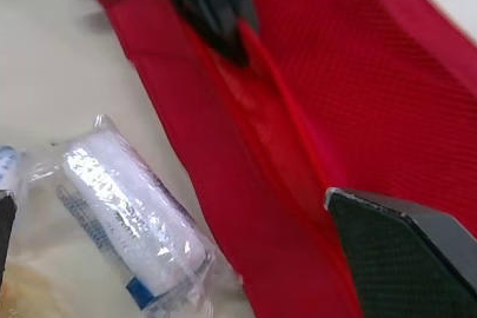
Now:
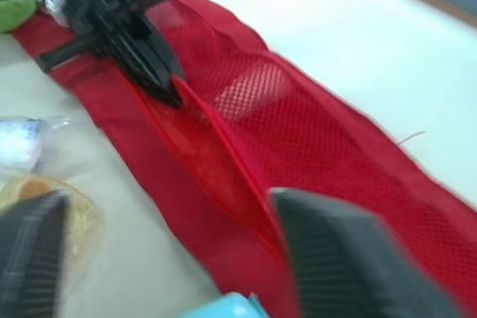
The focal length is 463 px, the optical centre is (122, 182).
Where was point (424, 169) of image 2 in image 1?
out of view
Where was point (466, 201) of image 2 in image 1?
out of view
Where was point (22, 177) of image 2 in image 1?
out of view
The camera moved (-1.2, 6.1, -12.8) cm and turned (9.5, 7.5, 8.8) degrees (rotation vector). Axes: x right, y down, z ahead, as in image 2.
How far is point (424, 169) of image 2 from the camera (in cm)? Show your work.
Same point in image 1: out of view, so can't triangulate
Estimated depth ~ 30.2 cm
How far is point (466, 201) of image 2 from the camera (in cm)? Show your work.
Same point in image 1: out of view, so can't triangulate
Estimated depth ~ 28.2 cm
